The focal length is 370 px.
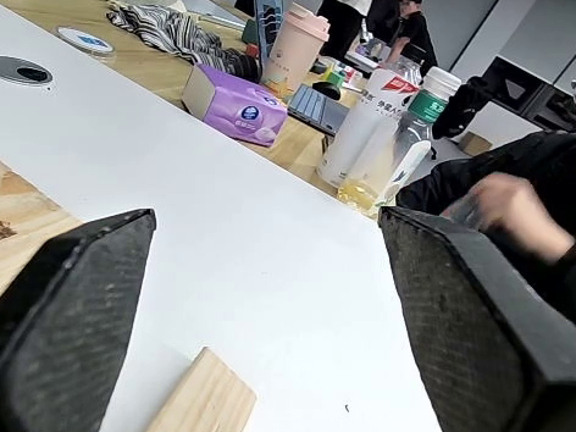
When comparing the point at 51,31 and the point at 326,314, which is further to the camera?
the point at 51,31

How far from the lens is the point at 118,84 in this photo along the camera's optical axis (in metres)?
0.43

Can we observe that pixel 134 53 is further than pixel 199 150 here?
Yes

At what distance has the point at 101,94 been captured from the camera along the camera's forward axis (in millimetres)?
392

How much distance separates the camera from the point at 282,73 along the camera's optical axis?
657 millimetres

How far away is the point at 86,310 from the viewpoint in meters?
0.06

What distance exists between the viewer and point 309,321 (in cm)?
26.5

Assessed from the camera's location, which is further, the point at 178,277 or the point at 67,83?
the point at 67,83

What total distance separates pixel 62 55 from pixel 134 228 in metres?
0.46

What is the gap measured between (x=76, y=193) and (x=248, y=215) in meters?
0.14

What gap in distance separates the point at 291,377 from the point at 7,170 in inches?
8.05

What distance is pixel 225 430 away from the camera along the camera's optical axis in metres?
0.16

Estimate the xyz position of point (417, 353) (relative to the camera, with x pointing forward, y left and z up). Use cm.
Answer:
(8.3, -2.8, -2.9)

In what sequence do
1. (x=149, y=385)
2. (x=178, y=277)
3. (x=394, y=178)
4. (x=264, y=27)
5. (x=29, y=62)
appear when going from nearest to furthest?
(x=149, y=385) → (x=178, y=277) → (x=29, y=62) → (x=394, y=178) → (x=264, y=27)

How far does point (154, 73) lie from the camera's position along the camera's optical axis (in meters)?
0.57

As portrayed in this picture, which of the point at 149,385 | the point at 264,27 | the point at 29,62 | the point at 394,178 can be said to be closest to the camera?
the point at 149,385

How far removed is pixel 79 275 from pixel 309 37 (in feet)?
2.16

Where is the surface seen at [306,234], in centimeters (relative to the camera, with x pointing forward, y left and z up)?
(36.0, -1.8, -1.8)

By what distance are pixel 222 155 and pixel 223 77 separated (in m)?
0.15

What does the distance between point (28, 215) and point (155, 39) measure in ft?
2.04

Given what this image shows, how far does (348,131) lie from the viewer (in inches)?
20.49

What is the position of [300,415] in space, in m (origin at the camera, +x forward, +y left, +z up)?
(0.202, -0.006, -0.106)

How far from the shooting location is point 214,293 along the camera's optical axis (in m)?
0.24
